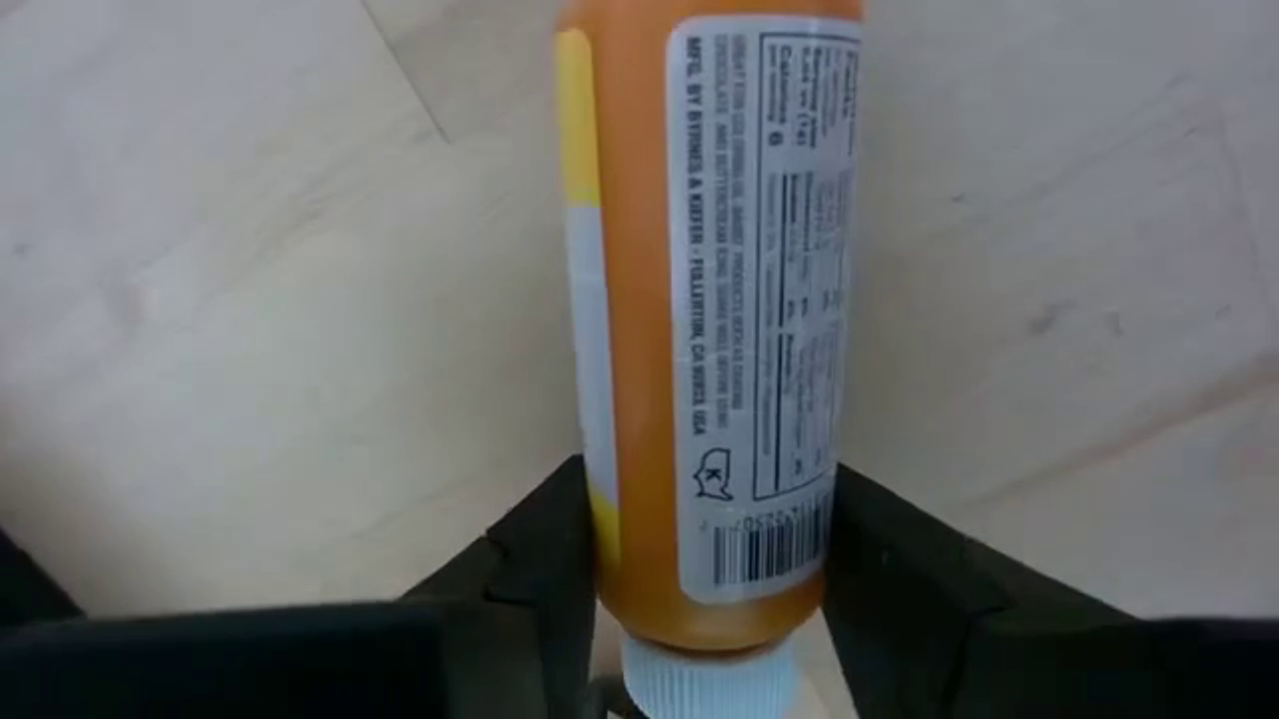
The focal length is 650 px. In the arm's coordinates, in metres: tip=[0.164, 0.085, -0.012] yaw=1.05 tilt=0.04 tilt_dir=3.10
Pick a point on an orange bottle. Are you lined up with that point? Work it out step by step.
Orange bottle: at (698, 300)
Spot straight below the gripper: (705, 478)
Error right in the picture ~ -0.005 m
Error up in the picture ~ 0.039 m
Picture right, in the arm's axes = (cos(yaw), sin(yaw)) = (cos(1.05), sin(1.05)) = (0.498, 0.867)
Picture up, in the arm's axes = (-sin(yaw), cos(yaw)) = (-0.867, 0.498)
Move = error right * picture right + error up * picture up = -0.005 * (0.498, 0.867) + 0.039 * (-0.867, 0.498) = (-0.036, 0.015) m
Target = tip + move = (0.164, 0.085) + (-0.036, 0.015) = (0.128, 0.100) m
Length of the move = sqrt((-0.036)**2 + 0.015**2) = 0.039 m
Lined up (within 0.02 m)? 0.039 >= 0.02, so no
